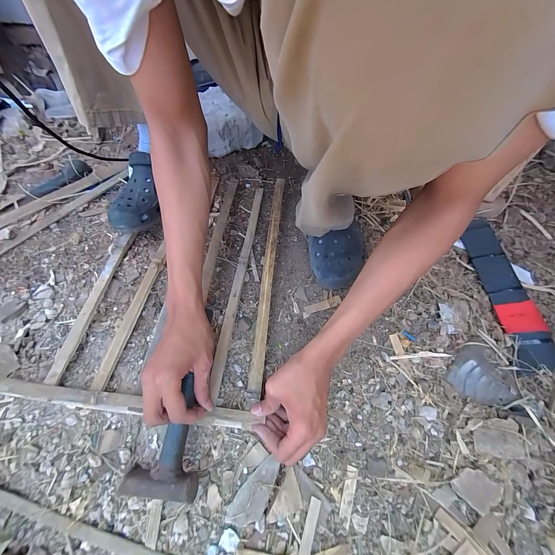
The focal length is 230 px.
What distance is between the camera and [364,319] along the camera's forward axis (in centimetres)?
31.0

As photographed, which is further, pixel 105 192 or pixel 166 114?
pixel 105 192

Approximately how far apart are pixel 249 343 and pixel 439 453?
31.5 centimetres

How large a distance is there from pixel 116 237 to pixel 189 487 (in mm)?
463

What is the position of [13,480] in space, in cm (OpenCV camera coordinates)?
(-34.1, 26.3, 30.3)

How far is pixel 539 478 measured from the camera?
315mm

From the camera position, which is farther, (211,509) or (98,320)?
(98,320)

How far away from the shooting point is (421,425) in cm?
34.7

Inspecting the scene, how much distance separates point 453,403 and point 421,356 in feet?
0.241

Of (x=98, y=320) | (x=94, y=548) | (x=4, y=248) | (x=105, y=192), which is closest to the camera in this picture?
(x=94, y=548)

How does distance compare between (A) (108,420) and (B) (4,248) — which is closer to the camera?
(A) (108,420)

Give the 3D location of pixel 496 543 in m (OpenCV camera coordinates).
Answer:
(0.262, 0.318, 0.279)

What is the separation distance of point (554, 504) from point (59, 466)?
2.110ft

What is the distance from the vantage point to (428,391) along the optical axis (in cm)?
36.1

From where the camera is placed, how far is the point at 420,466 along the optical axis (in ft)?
1.058

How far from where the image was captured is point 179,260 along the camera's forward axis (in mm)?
328

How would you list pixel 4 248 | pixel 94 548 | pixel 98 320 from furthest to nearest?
1. pixel 4 248
2. pixel 98 320
3. pixel 94 548

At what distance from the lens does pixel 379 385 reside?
0.368 metres

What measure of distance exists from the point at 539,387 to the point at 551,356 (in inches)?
2.09

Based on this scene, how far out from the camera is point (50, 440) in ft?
1.051

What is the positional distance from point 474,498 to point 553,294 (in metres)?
0.395

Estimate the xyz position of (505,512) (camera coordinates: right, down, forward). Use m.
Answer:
(0.285, 0.293, 0.292)

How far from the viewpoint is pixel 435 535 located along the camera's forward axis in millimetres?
280
